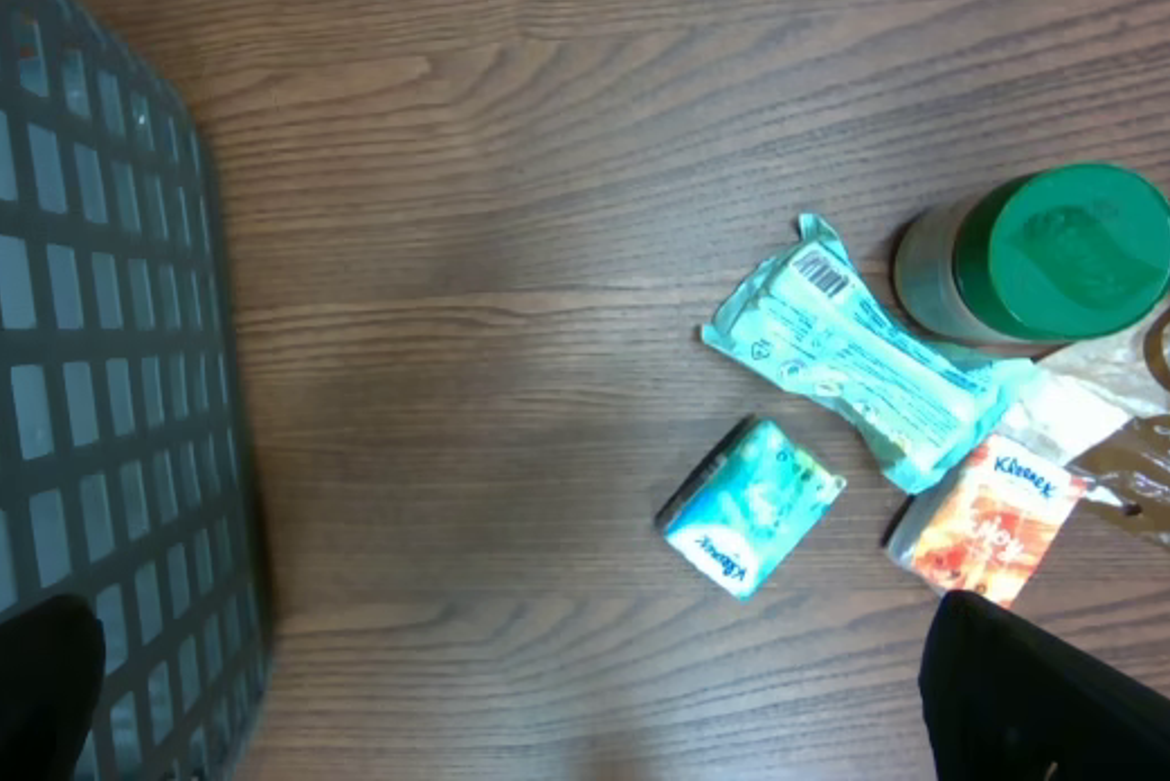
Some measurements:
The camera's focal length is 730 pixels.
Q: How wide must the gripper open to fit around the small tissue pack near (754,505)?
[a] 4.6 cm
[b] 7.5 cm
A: b
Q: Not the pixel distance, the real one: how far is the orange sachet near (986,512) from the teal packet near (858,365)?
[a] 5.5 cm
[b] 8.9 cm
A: b
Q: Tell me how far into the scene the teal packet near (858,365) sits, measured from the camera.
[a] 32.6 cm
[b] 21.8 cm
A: a
